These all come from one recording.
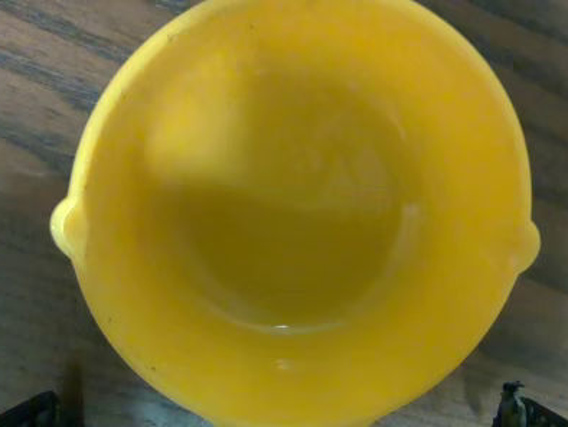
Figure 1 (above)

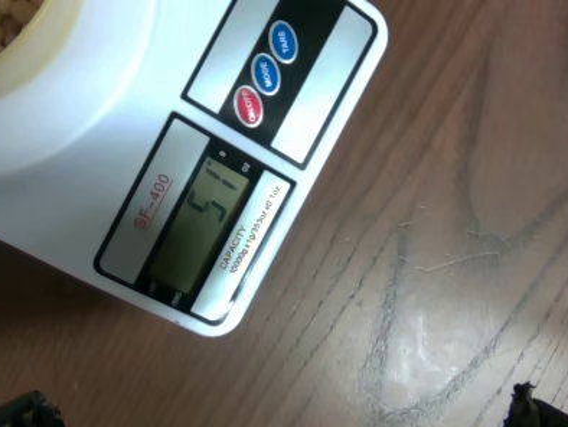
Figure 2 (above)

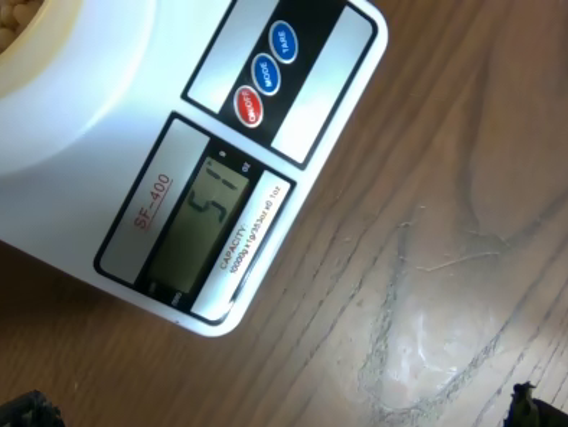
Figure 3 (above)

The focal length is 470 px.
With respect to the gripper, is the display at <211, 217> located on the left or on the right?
left

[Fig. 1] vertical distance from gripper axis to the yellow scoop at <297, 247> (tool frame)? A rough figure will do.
up: 3 cm

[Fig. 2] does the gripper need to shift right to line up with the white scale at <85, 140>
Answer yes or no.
no

